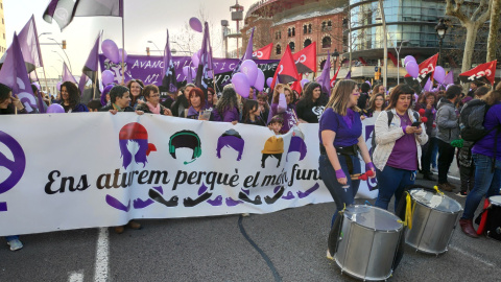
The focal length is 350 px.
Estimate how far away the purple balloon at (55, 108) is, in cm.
443.6
